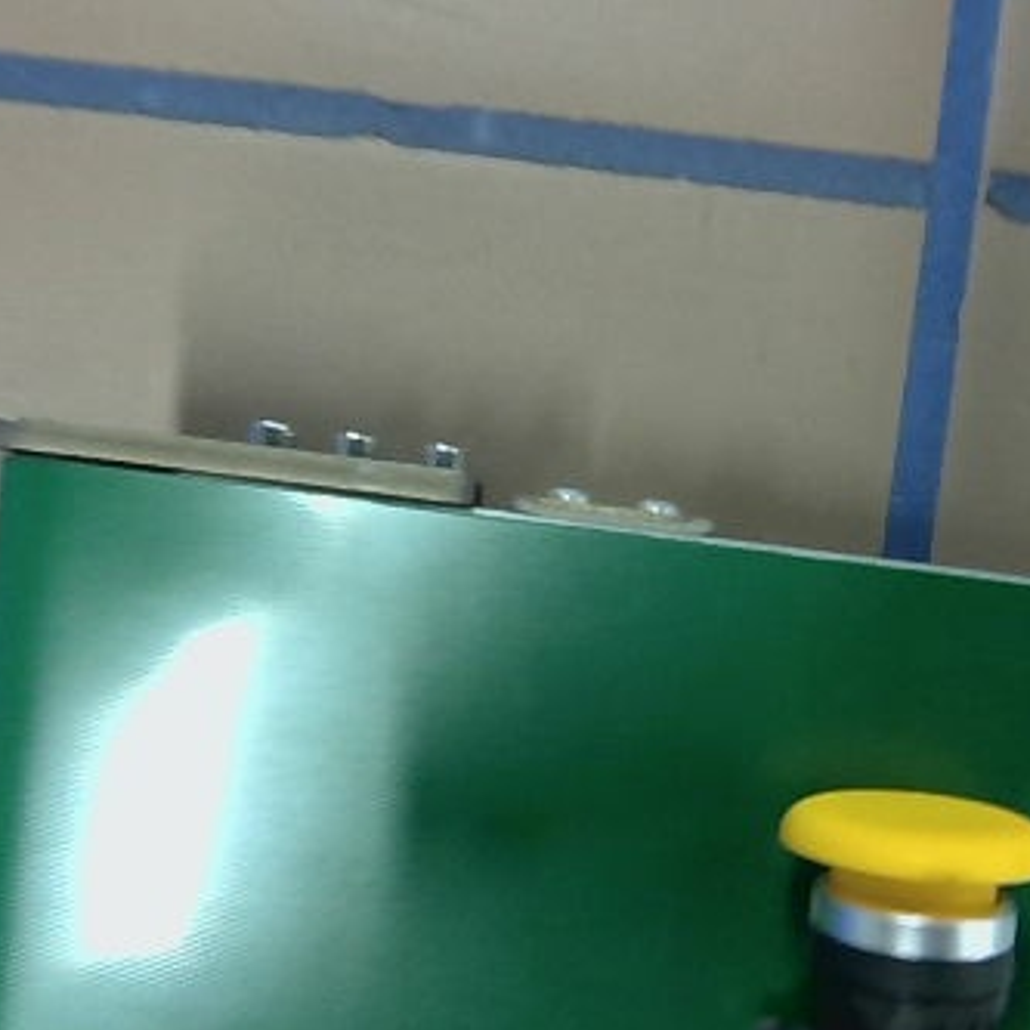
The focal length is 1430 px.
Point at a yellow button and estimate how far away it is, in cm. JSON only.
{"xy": [904, 852], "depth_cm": 22.7}
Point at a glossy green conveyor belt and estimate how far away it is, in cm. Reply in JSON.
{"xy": [375, 805], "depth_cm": 23.5}
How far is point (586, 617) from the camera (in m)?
0.23
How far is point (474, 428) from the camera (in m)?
0.30
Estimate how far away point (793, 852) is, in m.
0.23
